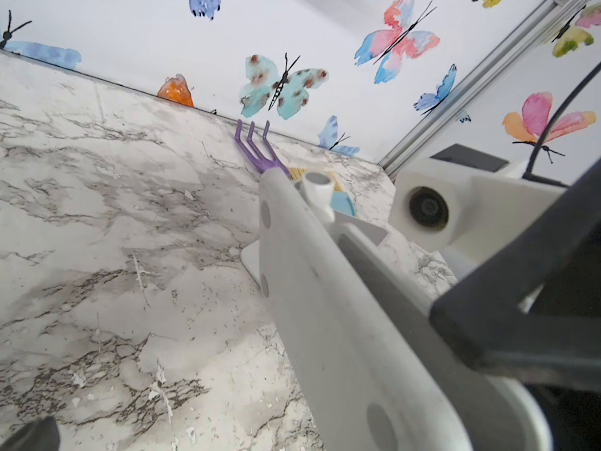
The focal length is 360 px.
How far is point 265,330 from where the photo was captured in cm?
33.3

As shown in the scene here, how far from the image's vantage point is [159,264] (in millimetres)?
294

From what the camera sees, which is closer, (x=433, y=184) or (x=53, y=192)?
(x=433, y=184)

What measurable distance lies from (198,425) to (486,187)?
216 millimetres

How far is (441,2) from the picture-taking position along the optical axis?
1.995ft

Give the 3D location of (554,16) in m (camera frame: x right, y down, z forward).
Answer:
(0.403, -0.323, 0.704)

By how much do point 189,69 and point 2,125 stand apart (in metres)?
0.26

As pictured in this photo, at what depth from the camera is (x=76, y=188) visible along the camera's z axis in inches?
11.00

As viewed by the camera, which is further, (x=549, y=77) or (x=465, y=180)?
(x=549, y=77)

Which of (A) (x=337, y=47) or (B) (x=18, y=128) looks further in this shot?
(A) (x=337, y=47)

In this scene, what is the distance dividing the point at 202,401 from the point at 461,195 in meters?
0.21

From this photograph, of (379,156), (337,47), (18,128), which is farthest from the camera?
(379,156)

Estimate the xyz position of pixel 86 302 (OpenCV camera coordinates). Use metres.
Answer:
(-0.151, 0.051, 0.233)

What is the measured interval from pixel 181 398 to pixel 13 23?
382mm

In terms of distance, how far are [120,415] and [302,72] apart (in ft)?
1.66

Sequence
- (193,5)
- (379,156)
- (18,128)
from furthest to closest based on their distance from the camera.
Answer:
1. (379,156)
2. (193,5)
3. (18,128)

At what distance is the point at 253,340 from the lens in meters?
0.32

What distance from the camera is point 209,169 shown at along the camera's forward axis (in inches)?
16.50

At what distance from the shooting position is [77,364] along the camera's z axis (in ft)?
0.68

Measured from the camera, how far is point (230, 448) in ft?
0.81

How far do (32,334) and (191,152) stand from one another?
10.32 inches

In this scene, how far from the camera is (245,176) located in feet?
1.51

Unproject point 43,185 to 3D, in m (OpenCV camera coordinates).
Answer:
(-0.207, -0.031, 0.260)
